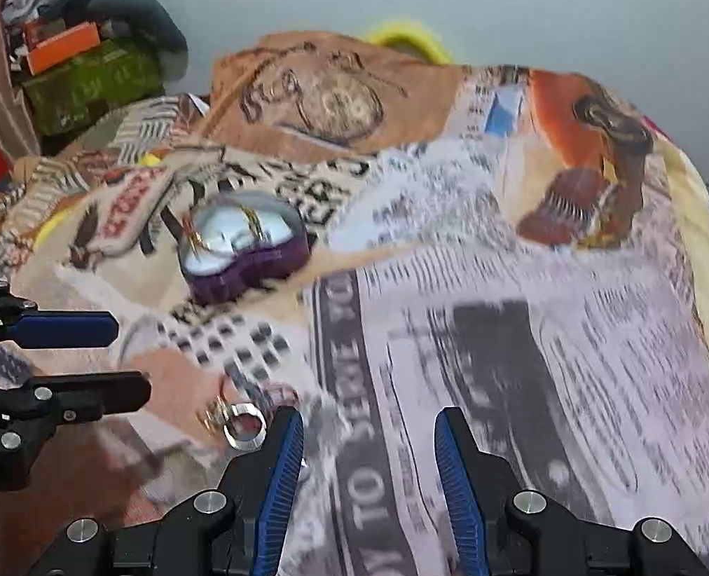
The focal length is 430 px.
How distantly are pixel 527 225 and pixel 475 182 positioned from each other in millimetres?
72

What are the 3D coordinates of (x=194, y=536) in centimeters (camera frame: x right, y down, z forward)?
(-2.8, 4.3, 6.3)

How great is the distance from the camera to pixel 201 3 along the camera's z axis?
4.367ft

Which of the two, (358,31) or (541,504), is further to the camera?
(358,31)

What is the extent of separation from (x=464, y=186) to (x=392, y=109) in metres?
0.312

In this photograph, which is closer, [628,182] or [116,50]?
[628,182]

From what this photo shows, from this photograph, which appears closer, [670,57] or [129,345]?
[129,345]

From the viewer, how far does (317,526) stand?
15.8cm

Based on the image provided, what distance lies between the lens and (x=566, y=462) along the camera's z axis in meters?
0.197

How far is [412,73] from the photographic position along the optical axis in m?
0.711

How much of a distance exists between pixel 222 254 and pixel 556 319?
0.247m

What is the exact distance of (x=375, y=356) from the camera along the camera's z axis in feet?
0.781

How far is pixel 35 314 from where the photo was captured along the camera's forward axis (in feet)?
0.530

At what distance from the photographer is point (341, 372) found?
229 mm

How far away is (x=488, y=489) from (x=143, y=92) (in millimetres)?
1904

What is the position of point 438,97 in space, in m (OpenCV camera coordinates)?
(0.141, -0.327, 0.681)

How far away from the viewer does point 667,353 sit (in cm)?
25.0

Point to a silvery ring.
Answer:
(244, 426)
